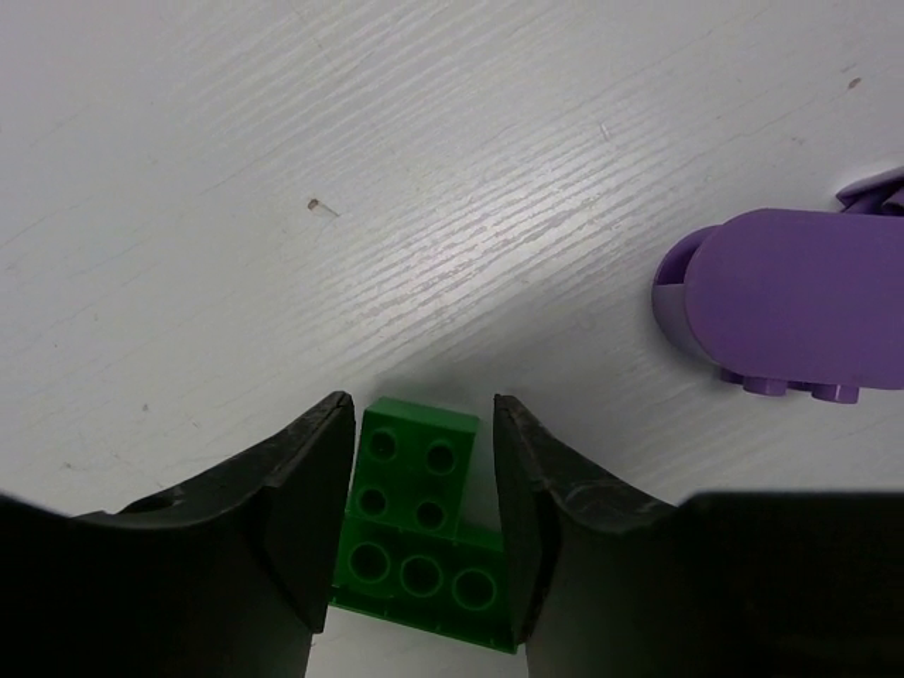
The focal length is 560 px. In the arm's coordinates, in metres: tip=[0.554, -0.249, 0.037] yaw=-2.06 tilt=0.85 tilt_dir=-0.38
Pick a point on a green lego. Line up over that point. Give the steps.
Green lego: pixel (415, 568)
Spot straight below the gripper: (432, 397)
Offset right in the picture ~ -0.004 m
Offset up in the picture ~ -0.050 m
Picture right, in the arm's axes = (cos(yaw), sin(yaw)) = (cos(-2.06), sin(-2.06)) = (-0.470, -0.883)
Picture up, in the arm's axes = (-sin(yaw), cos(yaw)) = (0.883, -0.470)
Move = offset right * picture right + offset up * picture up = -0.004 * (-0.470, -0.883) + (-0.050) * (0.883, -0.470) = (-0.042, 0.027) m
Target = tip + move = (0.554, -0.249) + (-0.042, 0.027) = (0.512, -0.222) m
Distance to move = sqrt((-0.042)**2 + 0.027**2) = 0.050 m
Lined up to begin with (within 0.02 m)? 0.050 >= 0.02, so no
